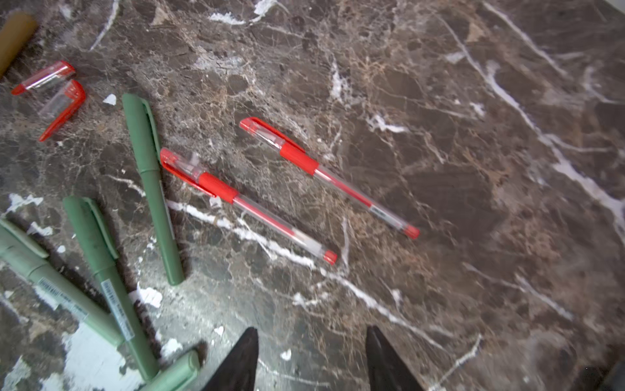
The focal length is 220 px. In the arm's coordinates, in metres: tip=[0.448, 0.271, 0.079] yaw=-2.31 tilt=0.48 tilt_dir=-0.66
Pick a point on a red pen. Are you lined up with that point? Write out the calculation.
Red pen: pixel (252, 125)
Going straight down, the gripper lands at: (311, 269)
Error right in the picture ≈ -0.043 m
Error up in the picture ≈ 0.099 m
Picture right, in the arm's axes = (cos(yaw), sin(yaw)) = (cos(-2.31), sin(-2.31)) = (-0.674, -0.739)
Picture up, in the arm's axes = (-sin(yaw), cos(yaw)) = (0.739, -0.674)
Move = error right × picture right + error up × picture up = -0.043 × (-0.674, -0.739) + 0.099 × (0.739, -0.674) = (0.102, -0.035) m
Goal = tip + move = (0.448, 0.271) + (0.102, -0.035) = (0.550, 0.236) m
Distance to move = √(0.102² + (-0.035)²) = 0.108 m
Lined up (within 0.02 m)? 0.108 ≥ 0.02, so no
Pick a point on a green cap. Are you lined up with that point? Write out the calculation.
Green cap: pixel (85, 216)
Going straight down, the gripper lands at: (311, 269)
Error right in the picture ≈ -0.166 m
Error up in the picture ≈ 0.037 m
Picture right, in the arm's axes = (cos(yaw), sin(yaw)) = (cos(-2.31), sin(-2.31)) = (-0.674, -0.739)
Picture up, in the arm's axes = (-sin(yaw), cos(yaw)) = (0.739, -0.674)
Move = error right × picture right + error up × picture up = -0.166 × (-0.674, -0.739) + 0.037 × (0.739, -0.674) = (0.139, 0.098) m
Goal = tip + move = (0.448, 0.271) + (0.139, 0.098) = (0.587, 0.369) m
Distance to move = √(0.139² + 0.098²) = 0.170 m
Lined up (within 0.02 m)? 0.170 ≥ 0.02, so no
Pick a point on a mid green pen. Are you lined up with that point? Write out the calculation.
Mid green pen: pixel (140, 118)
Going straight down, the gripper lands at: (311, 269)
Error right in the picture ≈ -0.127 m
Error up in the picture ≈ 0.105 m
Picture right, in the arm's axes = (cos(yaw), sin(yaw)) = (cos(-2.31), sin(-2.31)) = (-0.674, -0.739)
Picture up, in the arm's axes = (-sin(yaw), cos(yaw)) = (0.739, -0.674)
Move = error right × picture right + error up × picture up = -0.127 × (-0.674, -0.739) + 0.105 × (0.739, -0.674) = (0.163, 0.023) m
Goal = tip + move = (0.448, 0.271) + (0.163, 0.023) = (0.611, 0.294) m
Distance to move = √(0.163² + 0.023²) = 0.165 m
Lined up (within 0.02 m)? 0.165 ≥ 0.02, so no
